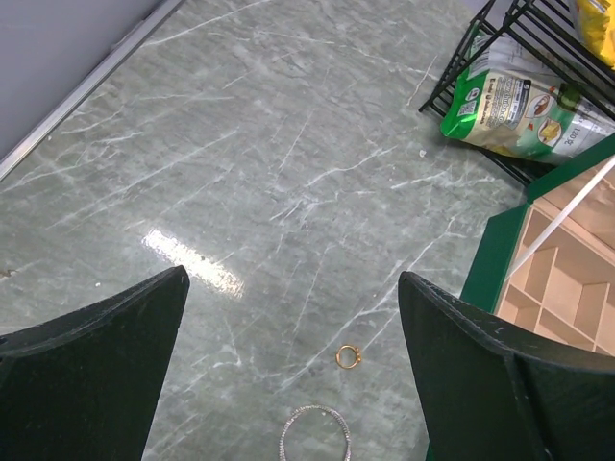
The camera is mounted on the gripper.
pixel x=110, y=263 distance to camera: 0.331 m.
measured depth of pixel x=86, y=172: 0.344 m.
estimated 3D distance, pixel x=110, y=263 to pixel x=253, y=274: 0.127 m.
depth at pixel x=486, y=279: 0.402 m.
lens-to-pixel x=110, y=289 distance: 0.326 m.
pixel x=375, y=248 z distance from camera: 0.409 m.
distance camera to pixel x=274, y=130: 0.410 m.
